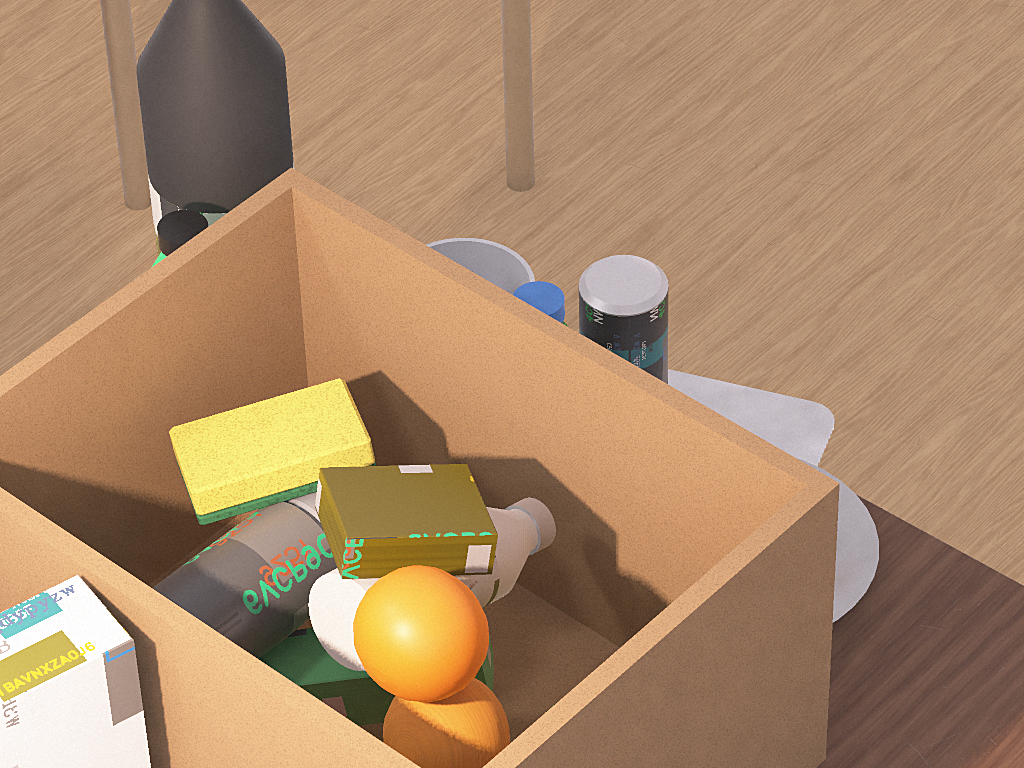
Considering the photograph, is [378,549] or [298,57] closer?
[378,549]

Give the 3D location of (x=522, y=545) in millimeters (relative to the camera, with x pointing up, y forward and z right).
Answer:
(-89, 2121, 6)

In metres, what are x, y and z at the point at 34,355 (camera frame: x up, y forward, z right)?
(0.016, 2.098, -0.262)

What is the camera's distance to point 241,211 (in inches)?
85.88

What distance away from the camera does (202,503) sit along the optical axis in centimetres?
212.1

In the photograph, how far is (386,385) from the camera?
2243 millimetres

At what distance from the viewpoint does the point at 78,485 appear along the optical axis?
7.114 feet

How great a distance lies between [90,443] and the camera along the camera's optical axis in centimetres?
215.9

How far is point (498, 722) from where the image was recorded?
201.9 cm

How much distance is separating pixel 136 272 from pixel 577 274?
1.408 feet

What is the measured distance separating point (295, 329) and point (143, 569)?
16.8 centimetres

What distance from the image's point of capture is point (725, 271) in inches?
145.86

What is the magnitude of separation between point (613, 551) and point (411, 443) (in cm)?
15.7

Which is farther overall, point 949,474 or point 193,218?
point 949,474

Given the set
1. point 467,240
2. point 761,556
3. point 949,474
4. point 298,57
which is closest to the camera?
point 761,556

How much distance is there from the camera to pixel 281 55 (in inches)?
88.91

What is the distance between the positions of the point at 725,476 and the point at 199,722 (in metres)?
0.313
